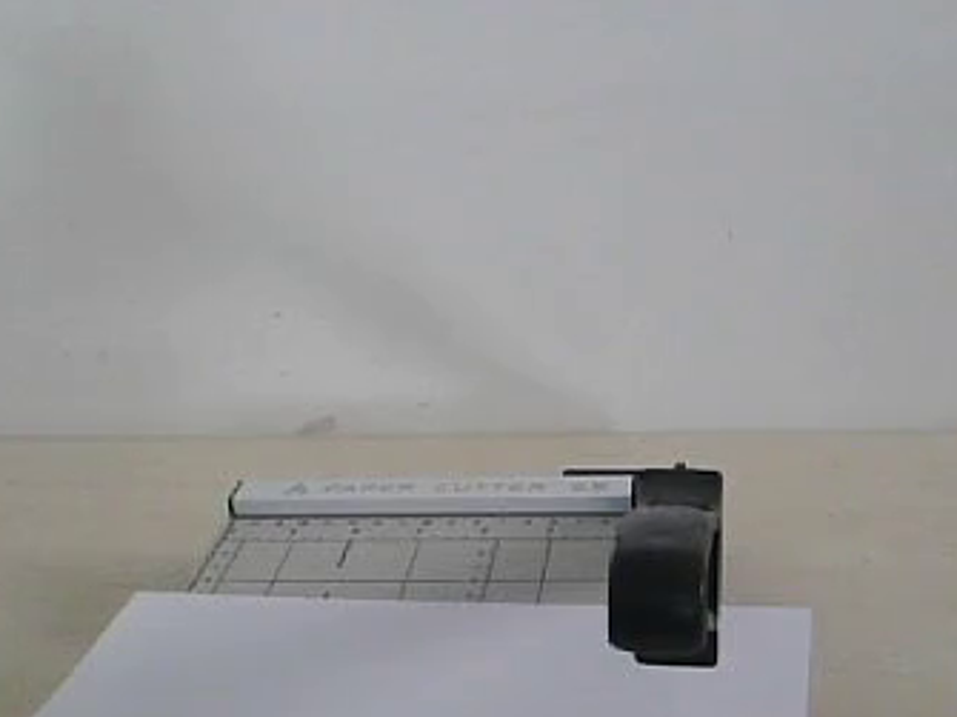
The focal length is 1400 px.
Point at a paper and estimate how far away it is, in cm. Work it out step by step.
Pixel: (284, 695)
Endpoints: (54, 694), (808, 713)
Apparent span = sqrt((808 - 54)^2 + (713 - 694)^2) = 754 px
Physical span: about 24.2 cm
Depth = focal length * physical span / apparent span = 1400 * 24.2 / 754 = 44.9 cm
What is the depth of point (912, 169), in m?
0.631
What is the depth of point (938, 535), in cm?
59.2
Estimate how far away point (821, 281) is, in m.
0.662
